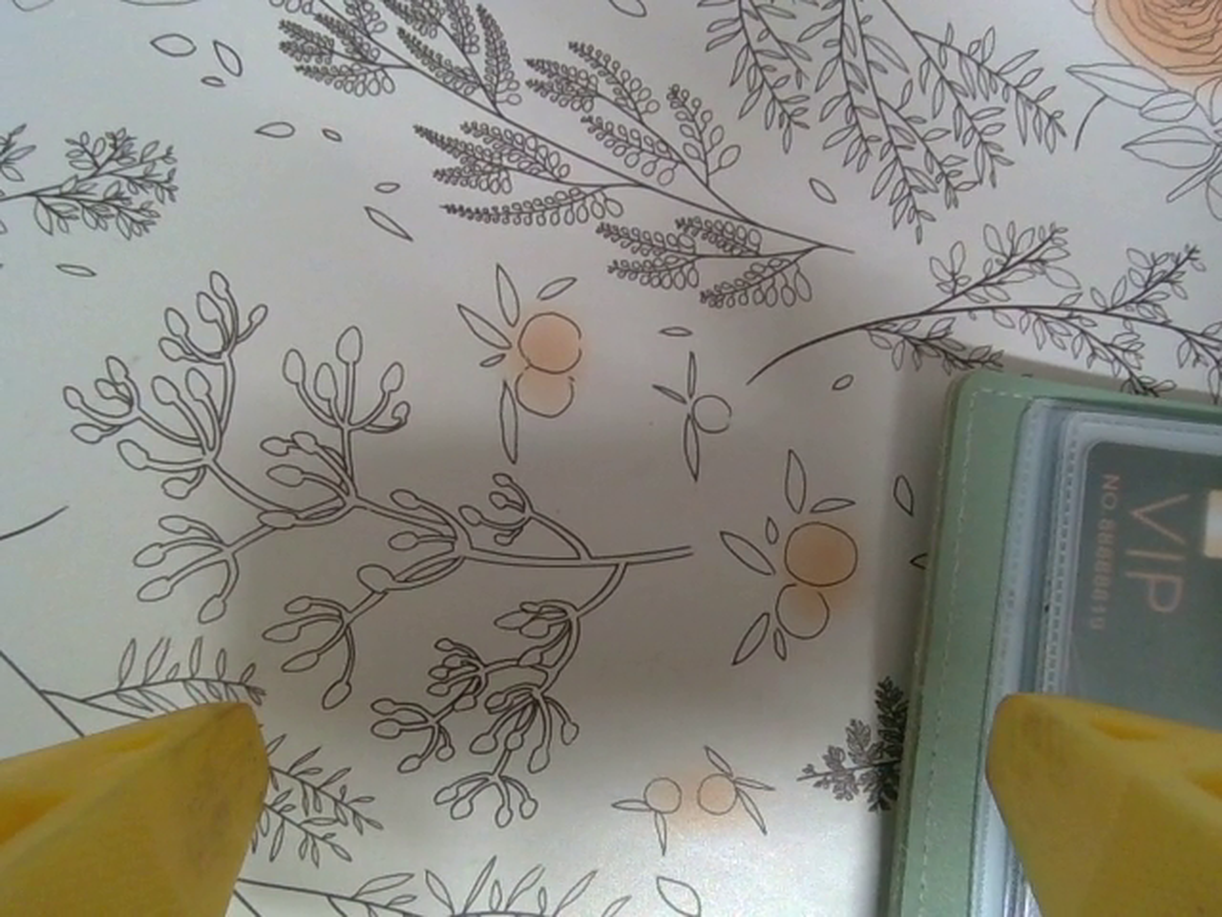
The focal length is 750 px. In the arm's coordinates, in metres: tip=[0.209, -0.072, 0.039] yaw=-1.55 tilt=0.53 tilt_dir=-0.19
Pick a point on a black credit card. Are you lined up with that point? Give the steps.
Black credit card: pixel (1142, 648)
Where the gripper would land: (609, 680)
Offset right in the picture ≈ 0.084 m
Offset up in the picture ≈ 0.004 m
Picture right, in the arm's axes = (cos(yaw), sin(yaw)) = (cos(-1.55), sin(-1.55)) = (0.021, -1.000)
Picture up, in the arm's axes = (-sin(yaw), cos(yaw)) = (1.000, 0.021)
Move = offset right × picture right + offset up × picture up = 0.084 × (0.021, -1.000) + 0.004 × (1.000, 0.021) = (0.006, -0.084) m
Goal = tip + move = (0.209, -0.072) + (0.006, -0.084) = (0.215, -0.156) m
Distance to move = √(0.006² + (-0.084)²) = 0.084 m
Lined up (within 0.02 m)? 0.084 ≥ 0.02, so no
